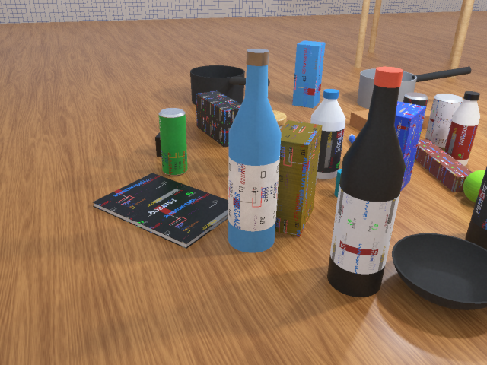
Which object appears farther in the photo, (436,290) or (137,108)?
(137,108)

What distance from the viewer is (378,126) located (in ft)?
1.687

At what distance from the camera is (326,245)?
708 millimetres

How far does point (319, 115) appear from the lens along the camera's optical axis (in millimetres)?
878

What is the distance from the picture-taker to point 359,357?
51.0 cm

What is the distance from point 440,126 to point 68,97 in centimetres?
110.4

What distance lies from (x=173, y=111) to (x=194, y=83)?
1.579 feet

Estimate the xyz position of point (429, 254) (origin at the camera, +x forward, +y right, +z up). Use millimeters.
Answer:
(666, 282, -109)

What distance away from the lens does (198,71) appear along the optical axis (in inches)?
55.78

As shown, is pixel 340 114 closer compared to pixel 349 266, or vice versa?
pixel 349 266

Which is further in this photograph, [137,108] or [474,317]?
[137,108]

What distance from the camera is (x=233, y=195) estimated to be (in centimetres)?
65.6

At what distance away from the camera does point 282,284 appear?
0.623 metres

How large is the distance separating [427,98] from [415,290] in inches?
23.07

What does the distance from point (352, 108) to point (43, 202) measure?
942mm

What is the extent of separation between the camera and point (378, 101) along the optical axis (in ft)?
1.655

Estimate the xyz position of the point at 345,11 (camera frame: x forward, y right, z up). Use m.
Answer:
(3.738, 0.870, 1.452)
